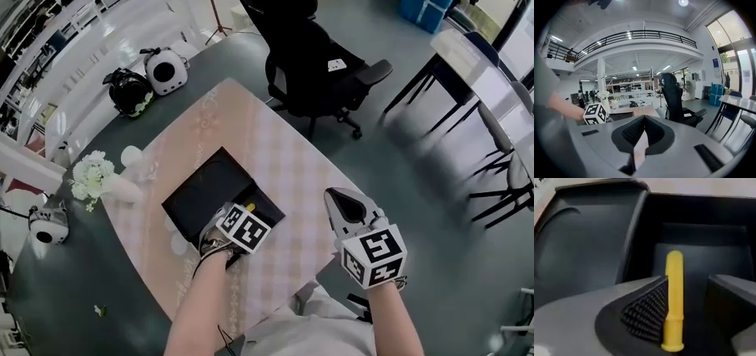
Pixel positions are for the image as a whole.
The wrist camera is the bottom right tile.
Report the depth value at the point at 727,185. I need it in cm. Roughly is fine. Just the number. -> 15
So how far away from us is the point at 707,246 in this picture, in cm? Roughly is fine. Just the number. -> 16
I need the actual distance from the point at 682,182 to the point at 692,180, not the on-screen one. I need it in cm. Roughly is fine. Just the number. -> 2
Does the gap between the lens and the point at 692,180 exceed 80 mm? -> yes
